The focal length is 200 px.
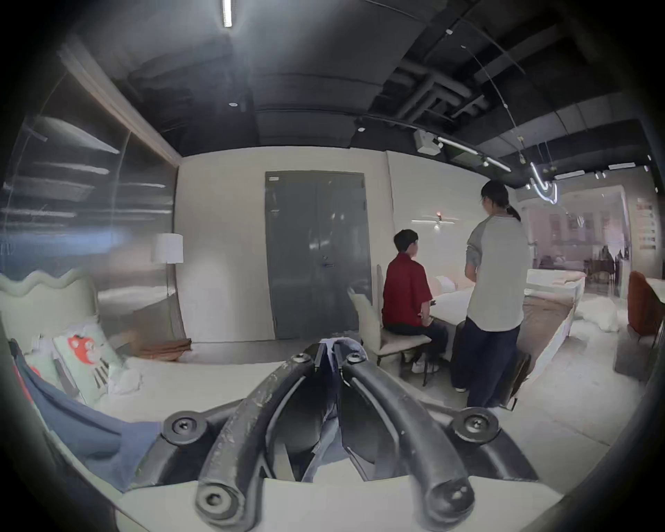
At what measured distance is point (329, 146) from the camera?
258.0 cm

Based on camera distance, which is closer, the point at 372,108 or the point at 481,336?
the point at 481,336

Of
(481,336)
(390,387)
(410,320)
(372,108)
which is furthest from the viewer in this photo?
(372,108)

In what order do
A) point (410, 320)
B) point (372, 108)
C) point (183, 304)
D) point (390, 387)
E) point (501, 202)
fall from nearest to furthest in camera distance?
point (390, 387) → point (501, 202) → point (410, 320) → point (183, 304) → point (372, 108)

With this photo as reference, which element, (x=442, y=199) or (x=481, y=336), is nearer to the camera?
(x=481, y=336)

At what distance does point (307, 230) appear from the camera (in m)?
2.569

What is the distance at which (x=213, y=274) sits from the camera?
2.272 meters

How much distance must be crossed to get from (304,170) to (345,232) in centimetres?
105.1

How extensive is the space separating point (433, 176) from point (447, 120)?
54.36 inches

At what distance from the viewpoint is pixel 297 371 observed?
78 mm

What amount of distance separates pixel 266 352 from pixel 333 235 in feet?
5.726

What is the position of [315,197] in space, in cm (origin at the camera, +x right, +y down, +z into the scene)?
(-23.2, -94.2, 257.4)

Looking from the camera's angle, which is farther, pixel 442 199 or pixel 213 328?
pixel 442 199

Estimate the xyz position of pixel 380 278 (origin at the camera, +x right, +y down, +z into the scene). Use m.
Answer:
(0.685, 0.174, 2.723)

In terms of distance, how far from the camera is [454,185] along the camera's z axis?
10.179 ft

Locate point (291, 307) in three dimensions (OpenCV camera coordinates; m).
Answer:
(-0.545, 0.548, 2.552)

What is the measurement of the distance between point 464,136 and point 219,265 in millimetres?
4670

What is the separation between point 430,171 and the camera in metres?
2.968

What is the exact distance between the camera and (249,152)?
233.3 cm

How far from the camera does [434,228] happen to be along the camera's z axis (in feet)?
9.808

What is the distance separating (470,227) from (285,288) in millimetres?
3548

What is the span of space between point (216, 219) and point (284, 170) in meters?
1.141

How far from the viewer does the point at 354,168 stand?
268.2 cm
